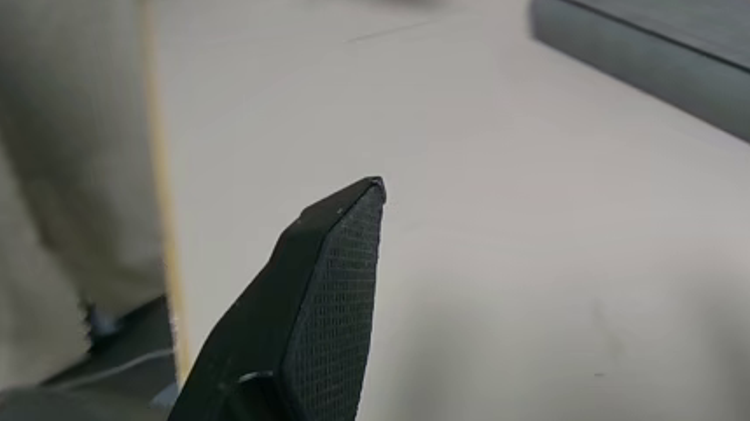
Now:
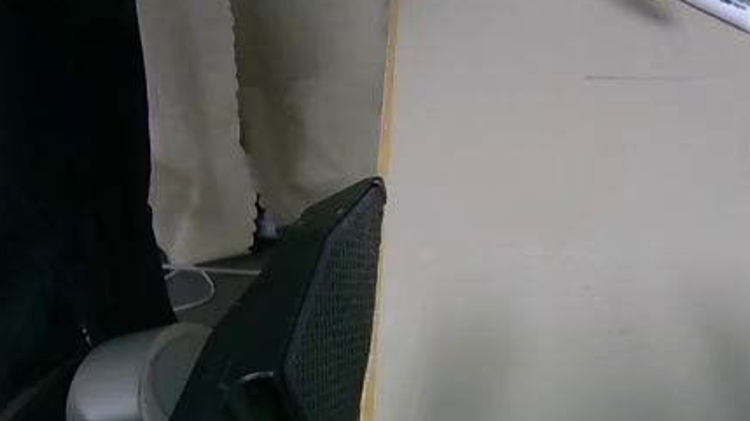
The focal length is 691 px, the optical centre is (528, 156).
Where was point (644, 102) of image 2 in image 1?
[401, 49]
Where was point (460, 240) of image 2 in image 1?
[246, 207]
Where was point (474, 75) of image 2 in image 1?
[236, 71]
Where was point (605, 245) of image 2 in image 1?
[382, 171]
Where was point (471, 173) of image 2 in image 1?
[247, 152]
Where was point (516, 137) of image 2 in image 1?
[286, 110]
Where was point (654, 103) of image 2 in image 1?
[410, 48]
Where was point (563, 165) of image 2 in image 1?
[334, 120]
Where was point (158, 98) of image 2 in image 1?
out of view
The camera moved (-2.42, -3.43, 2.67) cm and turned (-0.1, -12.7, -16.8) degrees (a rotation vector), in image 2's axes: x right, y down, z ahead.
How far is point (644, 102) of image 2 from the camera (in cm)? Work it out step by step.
Same point in image 1: (401, 49)
Lens distortion: small
With the camera's turn undone = (401, 49) rotated by (0.1, 12.7, 16.8) degrees = (589, 39)
Shift in y = 39 − 102 = -63 px
Pixels from centre = 39 − 156 = -117 px
Depth = (focal length × move down − pixels from centre × move ahead) ÷ shift = (691 × (-3.43) − (-117) × 2.67) ÷ (-63) = (-2370.13 − (-312.39)) ÷ (-63) = -2057.74 ÷ (-63) = 32.7 cm
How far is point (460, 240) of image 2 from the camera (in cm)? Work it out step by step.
Same point in image 1: (246, 207)
Lens distortion: small
With the camera's turn undone = (246, 207) rotated by (0.1, 12.7, 16.8) degrees = (408, 146)
Shift in y = 146 − 240 = -94 px
Pixels from centre = 146 − 156 = -10 px
Depth = (focal length × move down − pixels from centre × move ahead) ÷ shift = (691 × (-3.43) − (-10) × 2.67) ÷ (-94) = (-2370.13 − (-26.7)) ÷ (-94) = -2343.43 ÷ (-94) = 24.9 cm
